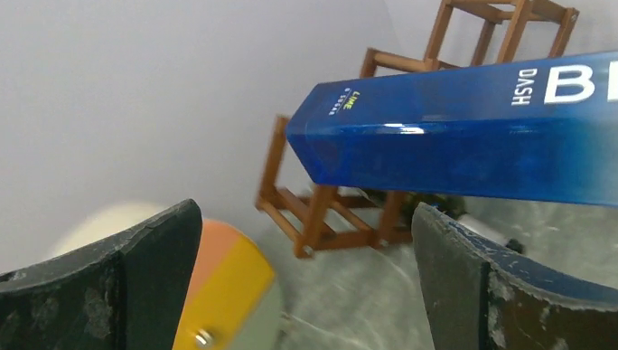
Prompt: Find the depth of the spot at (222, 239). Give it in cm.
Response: 43.7

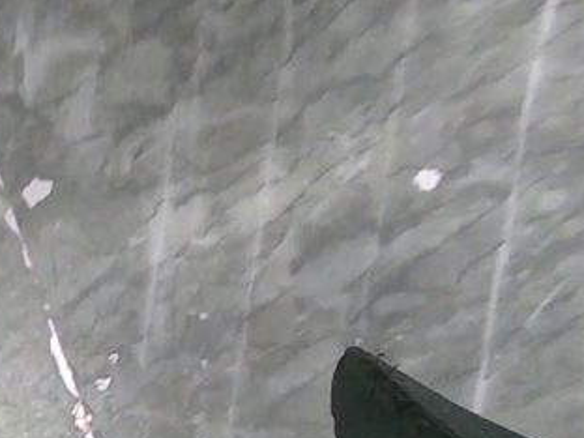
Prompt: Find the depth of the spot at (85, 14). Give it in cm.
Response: 21.0

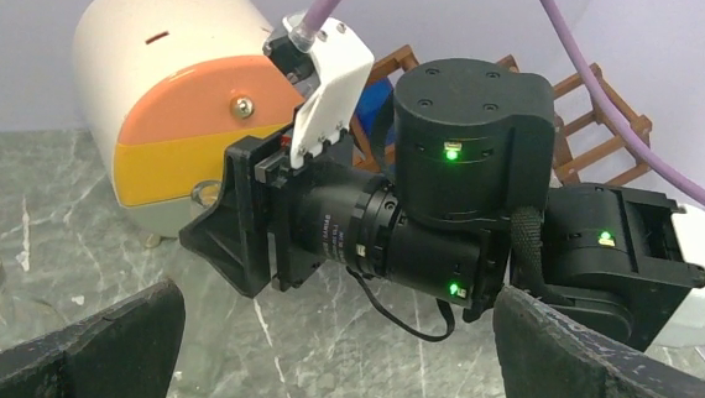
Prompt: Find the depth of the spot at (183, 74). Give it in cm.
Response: 46.9

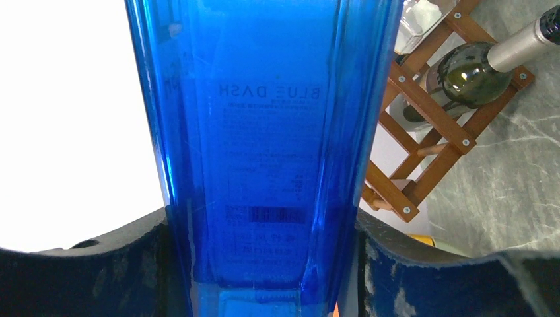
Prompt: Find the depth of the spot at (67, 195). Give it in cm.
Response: 58.7

